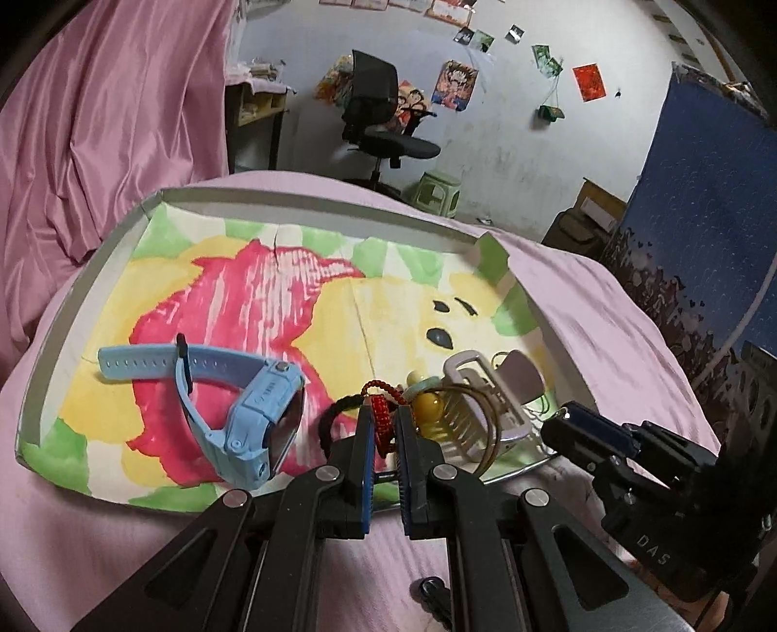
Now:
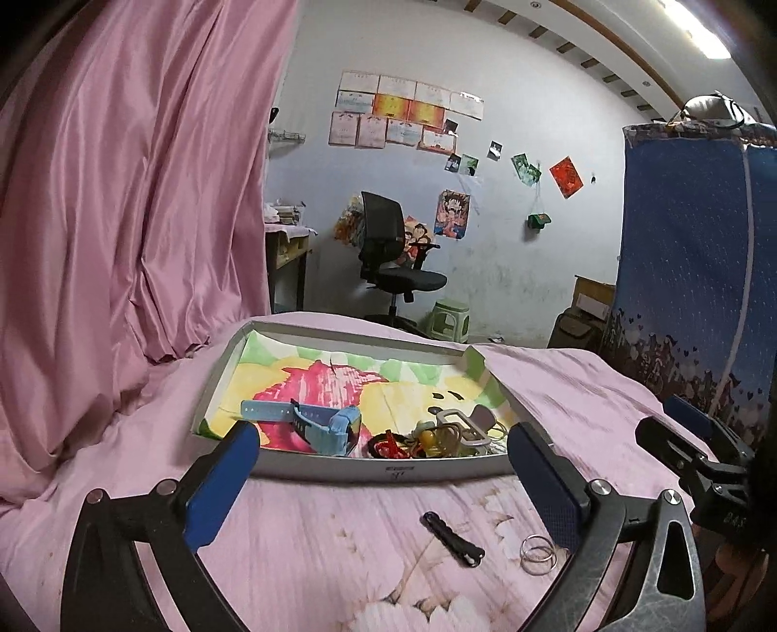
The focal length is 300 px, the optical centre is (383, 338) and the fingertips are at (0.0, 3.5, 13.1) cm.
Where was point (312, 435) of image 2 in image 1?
[202, 444]
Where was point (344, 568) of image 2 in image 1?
out of view
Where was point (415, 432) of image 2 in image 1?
[407, 394]
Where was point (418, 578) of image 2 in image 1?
out of view
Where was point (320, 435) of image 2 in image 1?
[211, 451]
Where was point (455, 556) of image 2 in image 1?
out of view
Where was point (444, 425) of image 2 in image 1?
[456, 387]
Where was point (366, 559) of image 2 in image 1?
out of view
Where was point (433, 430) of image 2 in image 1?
[438, 394]
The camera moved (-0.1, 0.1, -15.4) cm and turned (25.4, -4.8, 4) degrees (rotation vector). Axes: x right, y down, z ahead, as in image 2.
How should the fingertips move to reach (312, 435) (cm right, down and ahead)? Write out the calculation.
Same point in image 1: (202, 444)
Lens distortion: significant, but it mostly cancels in the depth
With the camera's turn undone = (202, 444) rotated by (-25.4, 4.8, -4) degrees = (198, 641)
Shift in y = 641 − 435 = 206 px
Pixels from centre = 641 − 338 = 303 px
Depth = (focal length × move down − pixels from centre × move ahead) / shift = (300 × 0.1 − 303 × (-15.4)) / 206 = (30 − (-4666.2)) / 206 = 4696.2 / 206 = 22.8 cm
Right of the camera ≈ -5.7 cm
Down from the camera ≈ 7.8 cm
From the fingertips = (right, down, depth) − fingertips = (-5.7, 7.8, 22.8) − (0.0, 3.5, 13.1) = (-5.7, 4.3, 9.7) cm
Between the fingers? no
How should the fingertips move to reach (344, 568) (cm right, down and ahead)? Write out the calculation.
Same point in image 1: out of view, so can't triangulate
Estimated depth ≈ 13.5 cm
Right of the camera ≈ -2.3 cm
Down from the camera ≈ 13.3 cm
From the fingertips = (right, down, depth) − fingertips = (-2.3, 13.3, 13.5) − (0.0, 3.5, 13.1) = (-2.3, 9.8, 0.4) cm
Between the fingers? no
